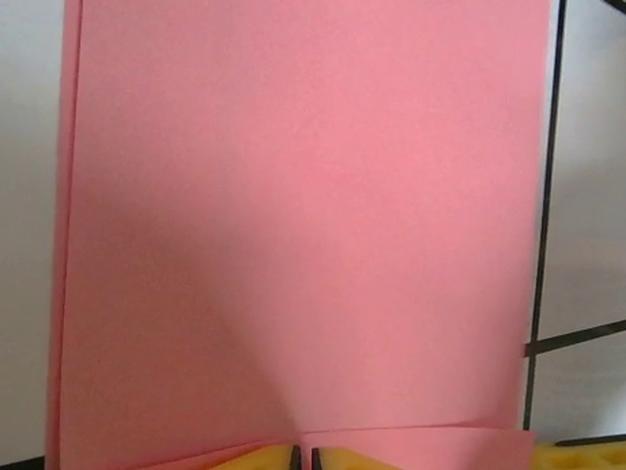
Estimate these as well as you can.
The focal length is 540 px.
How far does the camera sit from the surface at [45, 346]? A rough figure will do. 3 inches.
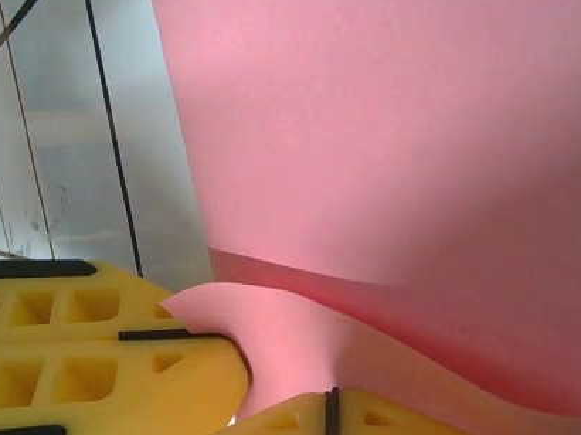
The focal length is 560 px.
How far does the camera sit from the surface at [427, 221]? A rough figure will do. 3 inches.
